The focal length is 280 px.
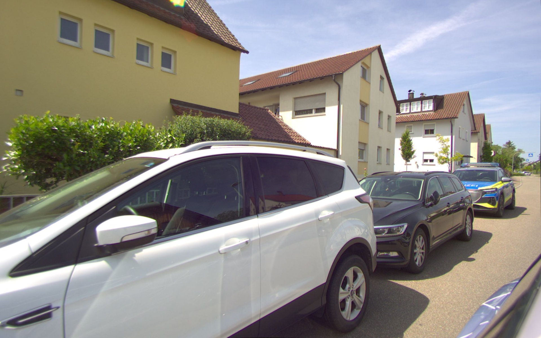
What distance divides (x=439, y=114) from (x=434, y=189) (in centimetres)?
2825

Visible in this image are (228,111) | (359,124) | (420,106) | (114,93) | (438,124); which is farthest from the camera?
(420,106)

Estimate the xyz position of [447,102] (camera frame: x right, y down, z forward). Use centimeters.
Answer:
(1947, -657, 3010)

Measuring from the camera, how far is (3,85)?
6.94 metres

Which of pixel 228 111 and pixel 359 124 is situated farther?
pixel 359 124

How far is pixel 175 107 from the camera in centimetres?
991

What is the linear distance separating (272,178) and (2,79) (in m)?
8.43

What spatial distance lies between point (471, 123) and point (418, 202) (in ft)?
119

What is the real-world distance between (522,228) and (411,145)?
860 inches

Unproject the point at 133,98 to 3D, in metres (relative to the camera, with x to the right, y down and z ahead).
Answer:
(-4.39, -2.13, 9.18)

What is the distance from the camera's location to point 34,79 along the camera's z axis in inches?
291

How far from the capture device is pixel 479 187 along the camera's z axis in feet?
29.2

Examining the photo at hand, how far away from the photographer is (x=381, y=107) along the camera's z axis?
70.9ft

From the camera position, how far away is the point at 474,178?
11.0 meters

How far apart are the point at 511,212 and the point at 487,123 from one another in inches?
1731

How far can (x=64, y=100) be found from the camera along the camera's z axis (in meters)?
7.86

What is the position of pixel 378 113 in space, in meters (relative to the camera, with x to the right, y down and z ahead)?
(8.40, -3.80, 21.11)

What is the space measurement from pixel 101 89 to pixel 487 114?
52.1 m

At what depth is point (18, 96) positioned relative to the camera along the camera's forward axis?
23.6 ft

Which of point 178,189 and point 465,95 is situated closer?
point 178,189

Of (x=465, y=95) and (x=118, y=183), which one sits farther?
(x=465, y=95)

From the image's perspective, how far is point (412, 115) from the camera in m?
30.7

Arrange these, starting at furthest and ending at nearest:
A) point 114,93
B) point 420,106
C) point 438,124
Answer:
point 420,106 → point 438,124 → point 114,93
